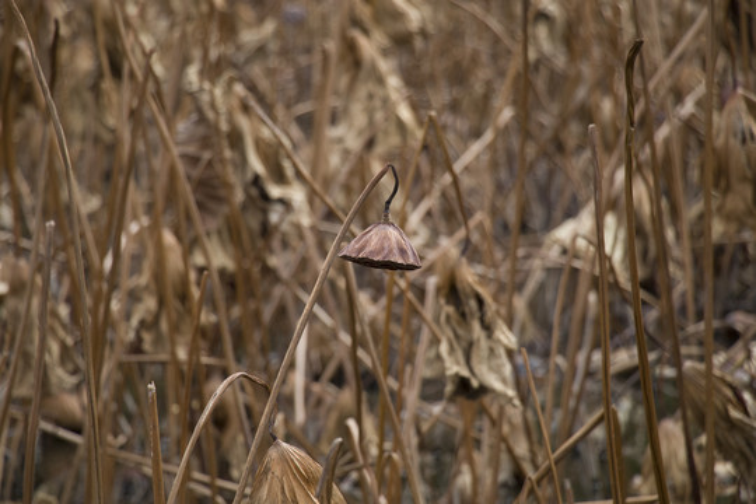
narrower than 0.071 ft, the dry reed stalk at <195, 214>?
yes
Does the width of the drooping dried leaf at <472, 335> exceed 0.4 ft?
no
If you stretched a string from the dry reed stalk at <195, 214> straight to the curved dry stem at <454, 179>, how long would it be? I need it in feet. Round it. Reply in plain English.
From the dry reed stalk at <195, 214> to the curved dry stem at <454, 179> it is 1 ft.
